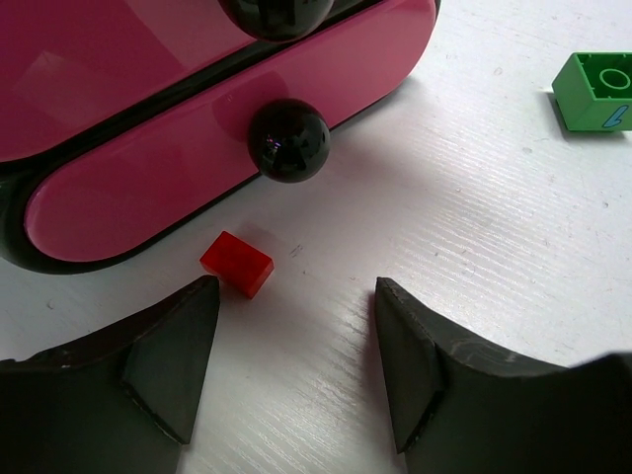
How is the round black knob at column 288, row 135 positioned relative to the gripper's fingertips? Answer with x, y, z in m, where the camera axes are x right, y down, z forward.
-0.001, -0.053, -0.017
